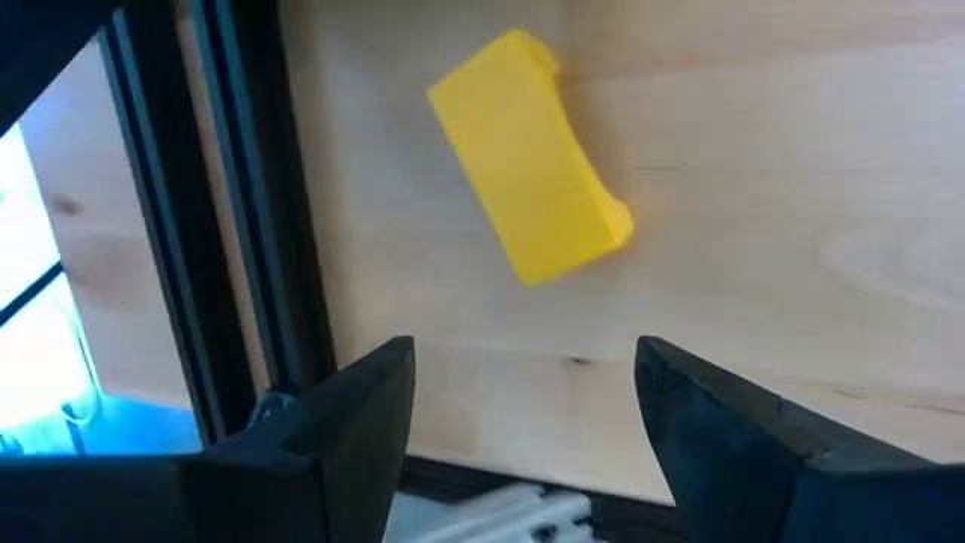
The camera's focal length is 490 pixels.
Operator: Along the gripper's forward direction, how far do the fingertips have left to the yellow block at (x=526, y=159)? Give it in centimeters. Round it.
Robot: 4 centimeters
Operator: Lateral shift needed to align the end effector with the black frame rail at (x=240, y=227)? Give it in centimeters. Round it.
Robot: 11 centimeters to the left
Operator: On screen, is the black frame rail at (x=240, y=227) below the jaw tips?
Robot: no
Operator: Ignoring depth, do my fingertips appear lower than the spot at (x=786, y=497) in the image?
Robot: no
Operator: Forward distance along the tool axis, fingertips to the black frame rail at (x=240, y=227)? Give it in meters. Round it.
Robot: 0.09 meters
